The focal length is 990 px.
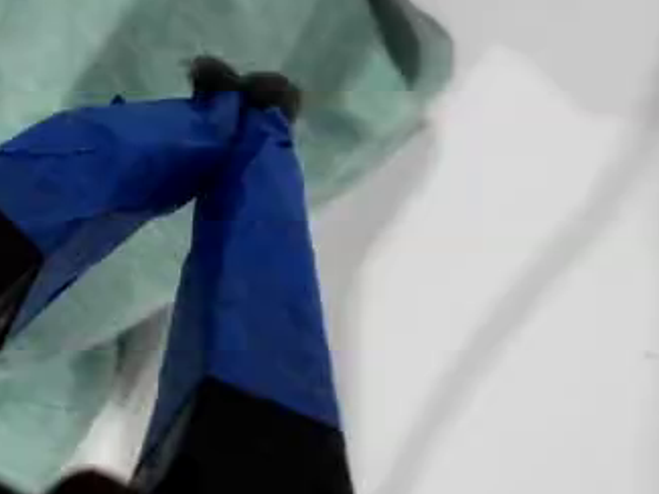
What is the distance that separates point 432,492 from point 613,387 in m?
0.052

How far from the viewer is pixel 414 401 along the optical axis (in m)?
0.256

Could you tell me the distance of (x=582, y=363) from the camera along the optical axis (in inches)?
9.78

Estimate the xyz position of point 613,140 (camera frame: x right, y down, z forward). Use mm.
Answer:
(64, -25, 233)

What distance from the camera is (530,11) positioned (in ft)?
0.746

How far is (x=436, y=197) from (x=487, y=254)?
0.018 meters

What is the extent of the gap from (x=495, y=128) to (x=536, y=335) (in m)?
0.051

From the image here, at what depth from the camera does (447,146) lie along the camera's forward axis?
0.780 ft

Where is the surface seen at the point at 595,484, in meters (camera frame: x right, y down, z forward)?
(0.063, 0.057, 0.256)

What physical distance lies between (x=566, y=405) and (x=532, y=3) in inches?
3.80

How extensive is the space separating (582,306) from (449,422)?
0.044 meters

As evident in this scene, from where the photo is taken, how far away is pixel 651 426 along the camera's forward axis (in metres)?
0.251

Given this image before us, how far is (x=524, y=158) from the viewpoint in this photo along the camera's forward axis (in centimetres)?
23.7

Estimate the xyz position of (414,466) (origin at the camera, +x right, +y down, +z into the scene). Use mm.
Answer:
(21, 55, 261)

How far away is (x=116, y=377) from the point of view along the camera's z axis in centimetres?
26.6

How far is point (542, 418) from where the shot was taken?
25.3 centimetres

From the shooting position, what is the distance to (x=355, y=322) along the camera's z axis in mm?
252
